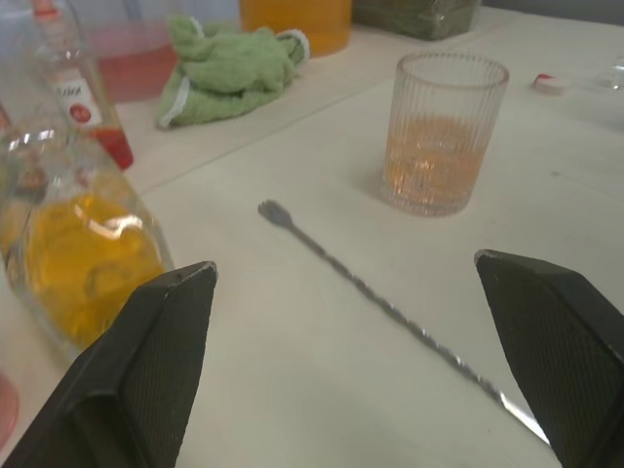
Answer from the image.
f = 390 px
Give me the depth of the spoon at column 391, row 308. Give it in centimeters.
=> 20.9 centimeters
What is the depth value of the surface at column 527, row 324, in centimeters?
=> 7.8 centimeters
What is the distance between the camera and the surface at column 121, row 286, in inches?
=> 6.1 inches
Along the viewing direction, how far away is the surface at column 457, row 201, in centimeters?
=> 27.2 centimeters
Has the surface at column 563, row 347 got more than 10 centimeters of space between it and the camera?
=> no
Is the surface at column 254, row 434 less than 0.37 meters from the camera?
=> yes
